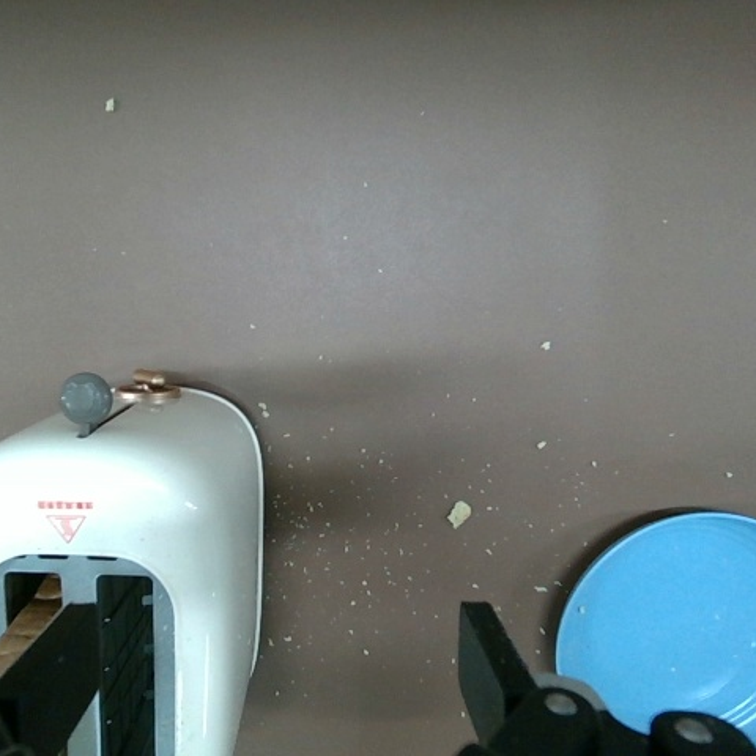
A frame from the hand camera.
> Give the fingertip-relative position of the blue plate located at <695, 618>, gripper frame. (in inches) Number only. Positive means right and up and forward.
+11.2, -5.2, +10.5
